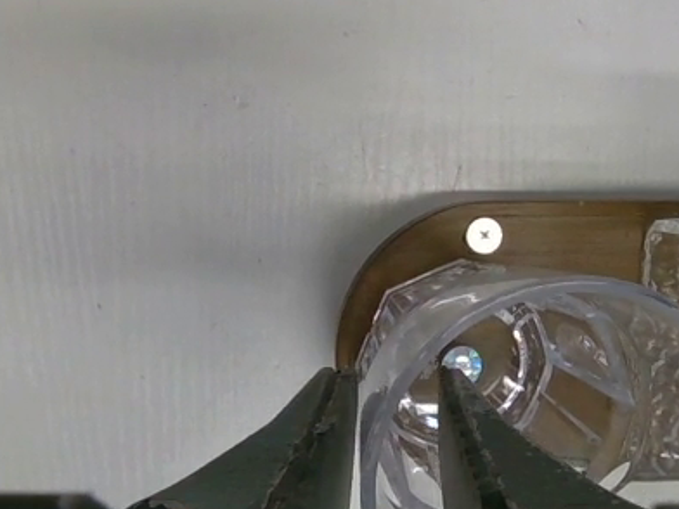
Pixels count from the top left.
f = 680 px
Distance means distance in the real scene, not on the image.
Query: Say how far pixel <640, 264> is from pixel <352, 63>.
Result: 11.6 centimeters.
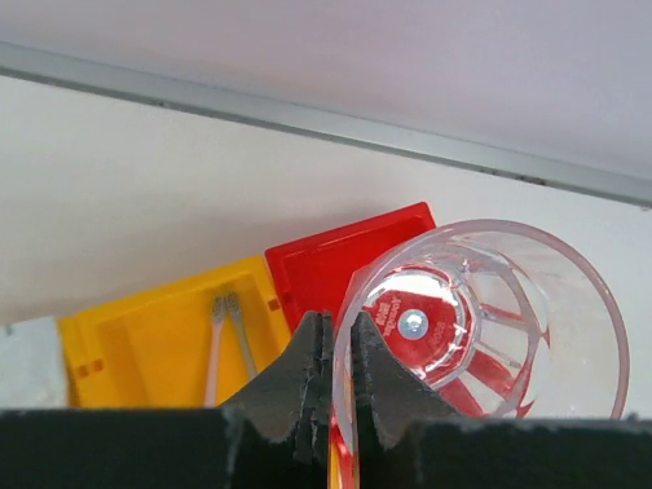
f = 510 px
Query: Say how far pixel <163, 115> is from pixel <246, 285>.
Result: 17.1 centimeters.
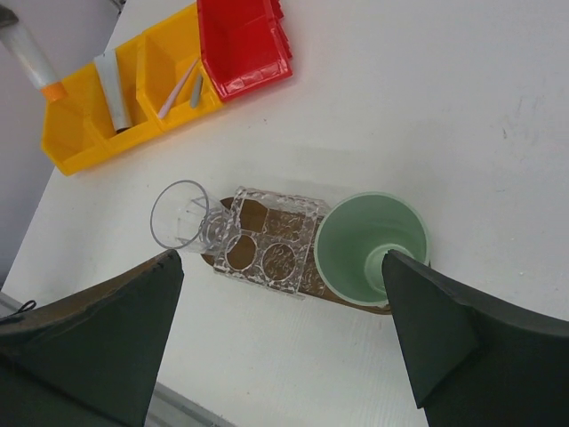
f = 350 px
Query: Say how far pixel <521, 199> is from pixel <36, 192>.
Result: 91.2 centimeters.
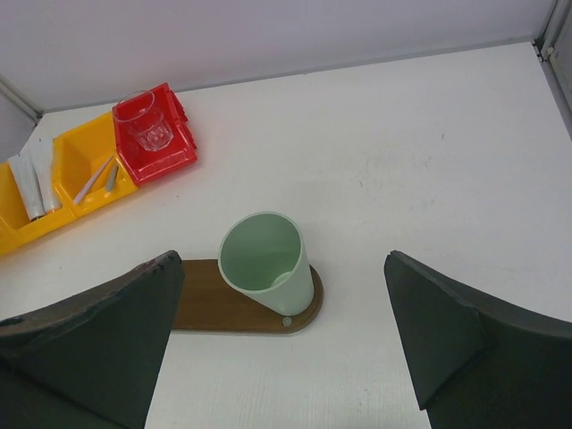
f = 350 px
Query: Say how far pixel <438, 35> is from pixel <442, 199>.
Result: 36.1 centimeters.
